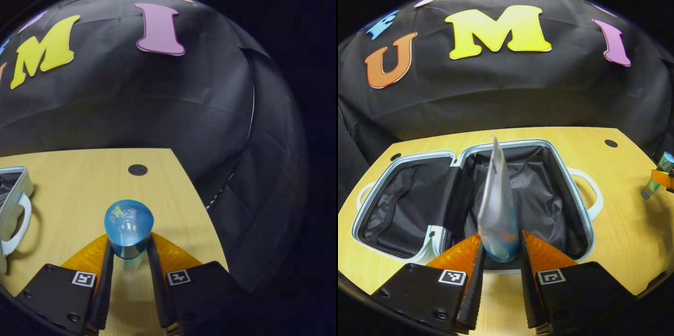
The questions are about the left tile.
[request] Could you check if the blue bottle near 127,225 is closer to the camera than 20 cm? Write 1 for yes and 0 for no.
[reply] 1
